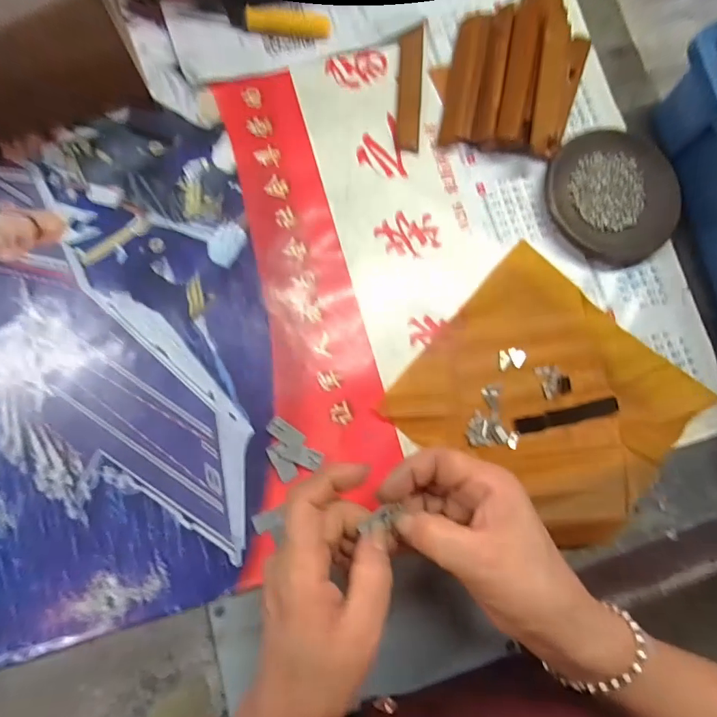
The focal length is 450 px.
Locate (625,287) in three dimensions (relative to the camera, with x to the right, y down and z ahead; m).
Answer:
(0.227, -0.060, 0.385)

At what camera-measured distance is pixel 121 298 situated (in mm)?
348

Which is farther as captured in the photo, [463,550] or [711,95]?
[711,95]

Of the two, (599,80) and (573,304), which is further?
(599,80)

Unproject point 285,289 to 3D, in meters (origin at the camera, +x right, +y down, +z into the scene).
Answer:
(-0.058, -0.055, 0.358)

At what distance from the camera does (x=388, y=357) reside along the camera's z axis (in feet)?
1.166

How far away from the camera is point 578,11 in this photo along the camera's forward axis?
412mm

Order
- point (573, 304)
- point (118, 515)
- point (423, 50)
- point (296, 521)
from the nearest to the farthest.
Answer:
1. point (296, 521)
2. point (118, 515)
3. point (573, 304)
4. point (423, 50)

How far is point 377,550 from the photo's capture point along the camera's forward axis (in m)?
0.241

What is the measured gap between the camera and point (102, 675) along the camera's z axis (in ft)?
1.010

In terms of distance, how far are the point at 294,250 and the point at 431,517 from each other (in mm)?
230

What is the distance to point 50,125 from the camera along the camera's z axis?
0.364 m

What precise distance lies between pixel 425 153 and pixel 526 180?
91 millimetres

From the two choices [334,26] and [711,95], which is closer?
[711,95]

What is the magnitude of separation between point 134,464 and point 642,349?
393 mm

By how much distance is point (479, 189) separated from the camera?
15.21 inches

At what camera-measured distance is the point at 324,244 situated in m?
0.368

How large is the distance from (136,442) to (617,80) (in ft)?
1.705

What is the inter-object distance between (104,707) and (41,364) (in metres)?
0.241

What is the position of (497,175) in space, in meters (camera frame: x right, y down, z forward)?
(0.120, -0.158, 0.390)

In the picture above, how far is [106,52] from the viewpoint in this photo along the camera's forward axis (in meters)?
0.315

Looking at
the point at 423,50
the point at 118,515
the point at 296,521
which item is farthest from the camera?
the point at 423,50

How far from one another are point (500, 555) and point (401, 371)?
157 millimetres
